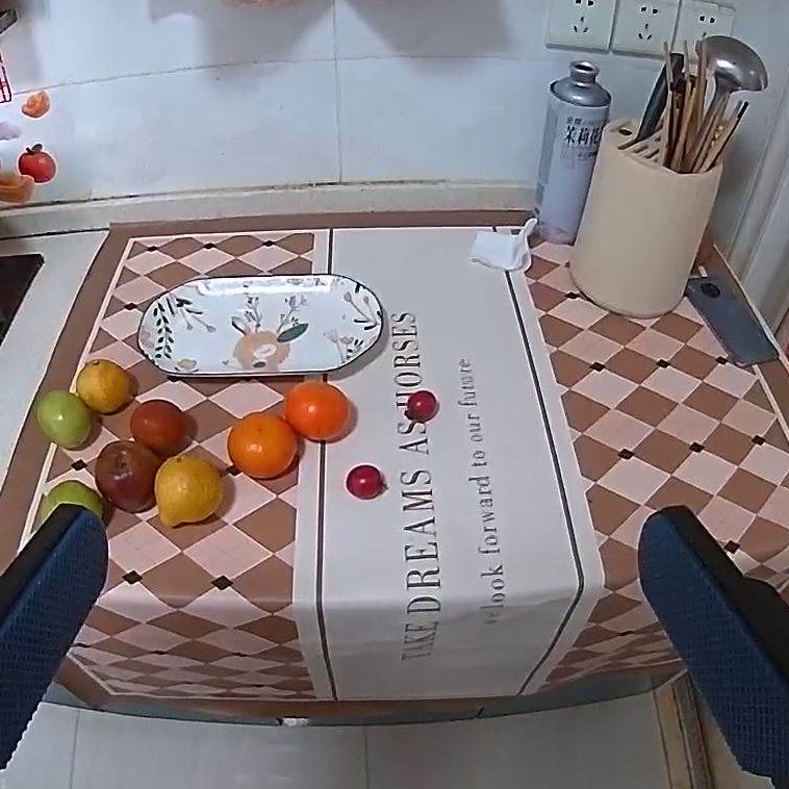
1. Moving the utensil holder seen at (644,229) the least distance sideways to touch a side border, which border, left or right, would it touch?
right
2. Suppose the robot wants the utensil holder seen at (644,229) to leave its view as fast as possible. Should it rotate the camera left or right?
left
